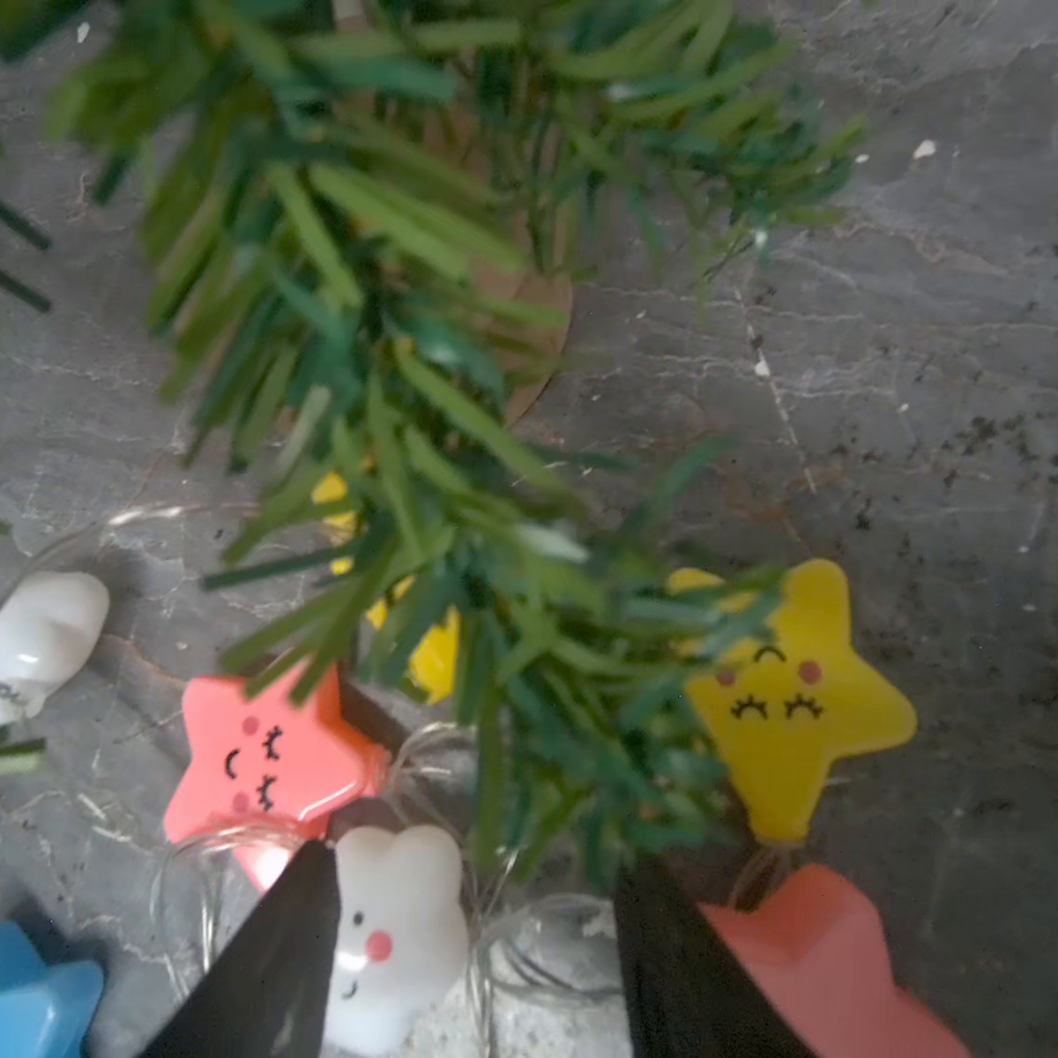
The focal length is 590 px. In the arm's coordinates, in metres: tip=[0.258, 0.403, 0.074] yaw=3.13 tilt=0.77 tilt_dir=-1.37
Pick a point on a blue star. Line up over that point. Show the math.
Blue star: pixel (11, 1008)
Spot straight below the gripper: (534, 811)
Offset right in the image ≈ -0.134 m
Offset up in the image ≈ -0.048 m
Image right, in the arm's axes = (cos(yaw), sin(yaw)) = (cos(3.13), sin(3.13)) = (-1.000, 0.012)
Image up, in the arm's axes = (-sin(yaw), cos(yaw)) = (-0.012, -1.000)
Move = offset right × image right + offset up × image up = -0.134 × (-1.000, 0.012) + (-0.048) × (-0.012, -1.000) = (0.135, 0.046) m
New position = tip + move = (0.258, 0.403) + (0.135, 0.046) = (0.393, 0.449) m
Distance to move = √(0.135² + 0.046²) = 0.143 m
Lined up already (within 0.02 m)? 0.143 ≥ 0.02, so no
